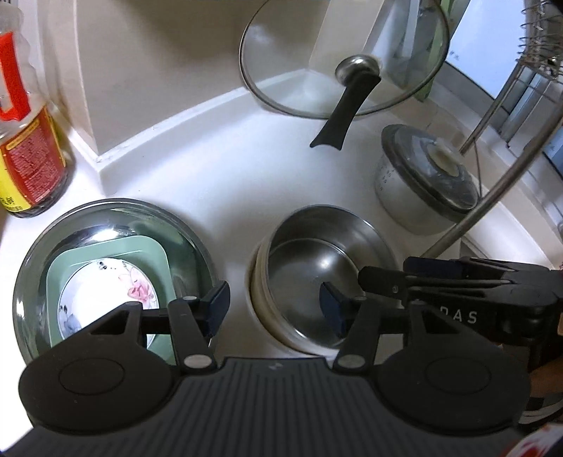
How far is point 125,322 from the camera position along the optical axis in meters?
0.081

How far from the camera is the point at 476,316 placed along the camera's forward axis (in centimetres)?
9.3

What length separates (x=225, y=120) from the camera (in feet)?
1.236

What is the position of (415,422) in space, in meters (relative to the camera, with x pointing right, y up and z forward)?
(0.028, -0.040, 0.036)

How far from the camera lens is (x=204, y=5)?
207mm

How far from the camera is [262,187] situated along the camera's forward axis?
34.2cm

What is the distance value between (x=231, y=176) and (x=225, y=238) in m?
0.095

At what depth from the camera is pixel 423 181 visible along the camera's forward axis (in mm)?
293

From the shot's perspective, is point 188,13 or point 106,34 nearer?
point 106,34

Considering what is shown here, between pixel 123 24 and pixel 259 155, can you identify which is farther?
pixel 259 155

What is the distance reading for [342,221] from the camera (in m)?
0.218

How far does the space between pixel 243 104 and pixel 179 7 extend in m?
0.213

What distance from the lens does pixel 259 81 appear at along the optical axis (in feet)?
1.315

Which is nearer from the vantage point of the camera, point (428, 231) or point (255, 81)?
point (428, 231)

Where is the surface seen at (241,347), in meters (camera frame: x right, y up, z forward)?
(-0.031, -0.114, 0.222)

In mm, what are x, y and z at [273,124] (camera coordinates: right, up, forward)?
(-3, 173, 434)

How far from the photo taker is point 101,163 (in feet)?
0.770

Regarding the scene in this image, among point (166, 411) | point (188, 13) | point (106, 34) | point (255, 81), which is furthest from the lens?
point (255, 81)

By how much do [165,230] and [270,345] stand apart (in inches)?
5.83

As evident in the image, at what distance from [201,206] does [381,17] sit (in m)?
0.482

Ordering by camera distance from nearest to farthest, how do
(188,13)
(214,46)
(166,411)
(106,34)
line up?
(166,411), (106,34), (188,13), (214,46)

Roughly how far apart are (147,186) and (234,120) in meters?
0.179

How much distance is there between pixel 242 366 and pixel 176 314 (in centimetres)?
3.8
